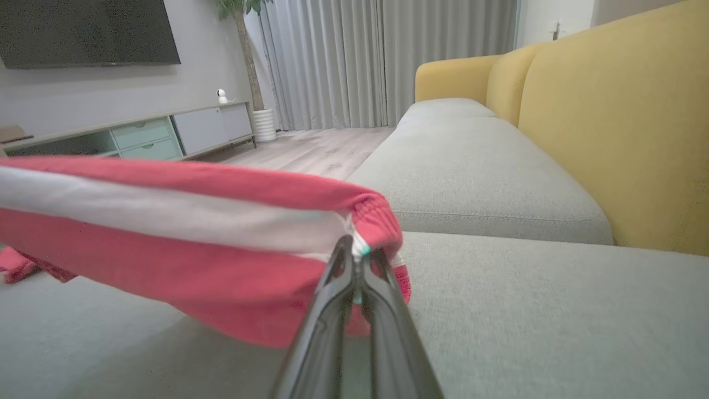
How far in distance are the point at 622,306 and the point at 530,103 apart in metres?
1.18

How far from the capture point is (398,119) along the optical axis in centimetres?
347.9

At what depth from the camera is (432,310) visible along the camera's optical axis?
241mm

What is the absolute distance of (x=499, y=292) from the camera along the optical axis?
0.26 meters

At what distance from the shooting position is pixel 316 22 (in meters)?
3.26

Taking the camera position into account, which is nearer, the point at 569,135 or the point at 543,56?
the point at 569,135

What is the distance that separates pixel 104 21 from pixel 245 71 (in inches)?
60.24

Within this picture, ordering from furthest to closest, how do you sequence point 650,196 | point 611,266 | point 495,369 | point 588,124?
point 588,124 > point 650,196 > point 611,266 > point 495,369

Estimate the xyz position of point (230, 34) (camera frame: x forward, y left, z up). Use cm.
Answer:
(293.7, 136.4, 206.1)

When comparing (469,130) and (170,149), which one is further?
(170,149)

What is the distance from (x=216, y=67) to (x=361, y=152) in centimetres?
184.7

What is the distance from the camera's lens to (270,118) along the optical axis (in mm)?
3239

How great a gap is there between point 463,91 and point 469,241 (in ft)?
8.12

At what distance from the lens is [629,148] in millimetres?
474

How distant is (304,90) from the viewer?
3670 mm

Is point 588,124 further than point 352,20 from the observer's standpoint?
No

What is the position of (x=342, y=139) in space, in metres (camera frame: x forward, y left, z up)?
(2.982, 0.140, 0.898)

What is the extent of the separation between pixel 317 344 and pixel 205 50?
345.9cm

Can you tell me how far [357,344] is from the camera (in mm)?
211

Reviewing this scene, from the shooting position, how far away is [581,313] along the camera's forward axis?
8.90 inches

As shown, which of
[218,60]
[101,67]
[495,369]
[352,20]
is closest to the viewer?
[495,369]

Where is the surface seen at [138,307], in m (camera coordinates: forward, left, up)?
(0.281, 0.228, -0.090)

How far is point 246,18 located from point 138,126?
2.20 meters
